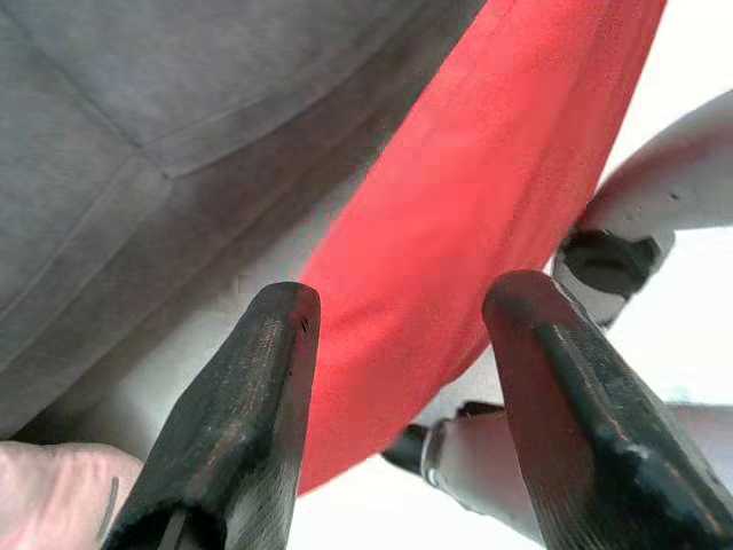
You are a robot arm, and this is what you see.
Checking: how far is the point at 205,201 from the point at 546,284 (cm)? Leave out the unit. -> 44.7
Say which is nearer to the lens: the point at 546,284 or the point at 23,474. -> point at 546,284
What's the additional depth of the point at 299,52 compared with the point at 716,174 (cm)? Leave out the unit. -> 19.3
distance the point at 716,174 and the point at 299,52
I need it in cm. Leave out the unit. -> 38.0
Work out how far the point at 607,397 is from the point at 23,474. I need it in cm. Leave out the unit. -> 60.7
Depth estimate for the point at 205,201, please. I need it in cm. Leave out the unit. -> 48.2
